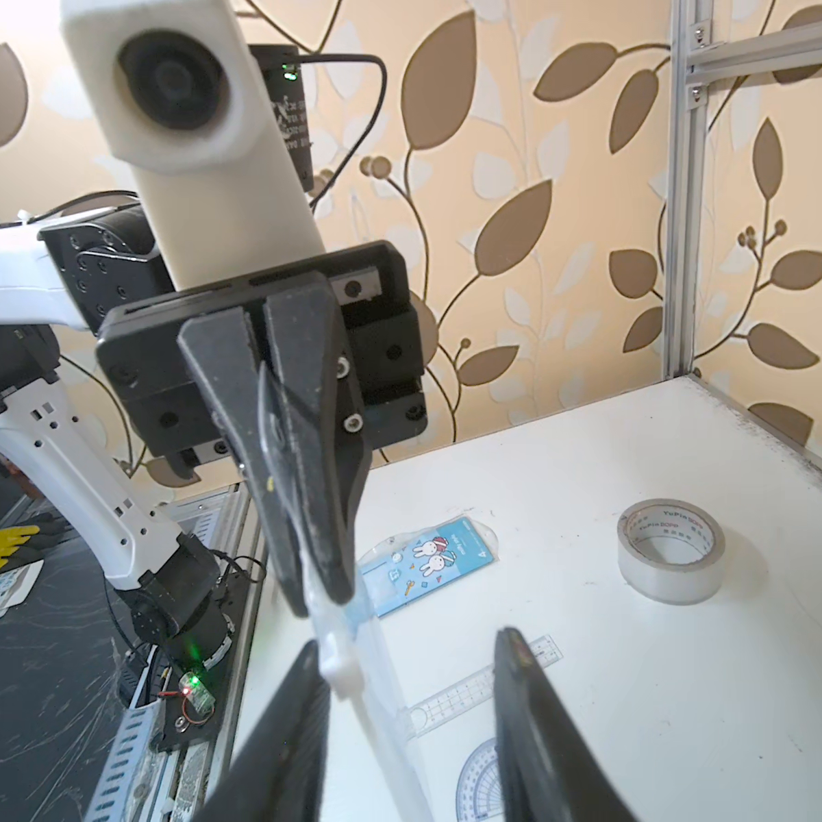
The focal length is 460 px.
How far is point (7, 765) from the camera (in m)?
0.49
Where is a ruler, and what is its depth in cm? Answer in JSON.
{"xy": [470, 692], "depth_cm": 43.6}
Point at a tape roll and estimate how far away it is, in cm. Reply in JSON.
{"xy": [671, 538], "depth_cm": 49.8}
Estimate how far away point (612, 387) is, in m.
0.84
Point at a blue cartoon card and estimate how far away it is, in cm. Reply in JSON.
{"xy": [447, 552], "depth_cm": 58.3}
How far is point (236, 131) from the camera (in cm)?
12.3
